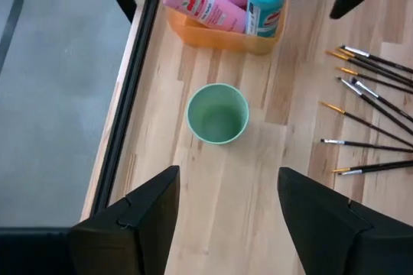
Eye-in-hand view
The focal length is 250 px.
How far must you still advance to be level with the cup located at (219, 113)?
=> 308 mm
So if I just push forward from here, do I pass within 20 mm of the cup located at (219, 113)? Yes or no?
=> No
